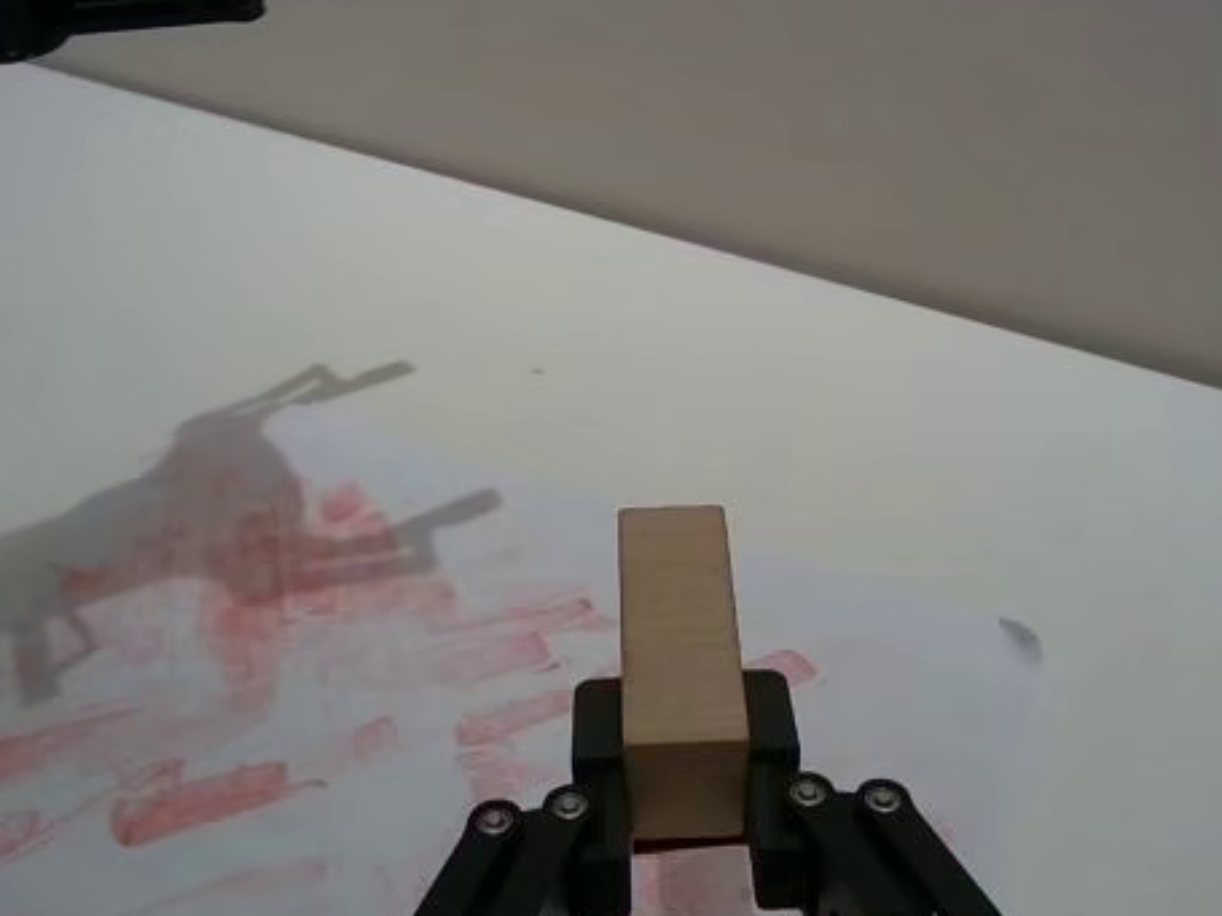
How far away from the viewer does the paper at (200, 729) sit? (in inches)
11.5 inches.

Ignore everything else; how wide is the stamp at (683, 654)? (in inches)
0.7 inches or so.

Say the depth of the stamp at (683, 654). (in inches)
I'd say 6.4 inches.

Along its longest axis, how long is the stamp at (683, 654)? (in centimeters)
5.2 centimeters or so.

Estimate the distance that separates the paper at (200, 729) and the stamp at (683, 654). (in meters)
It comes to 0.190 meters.

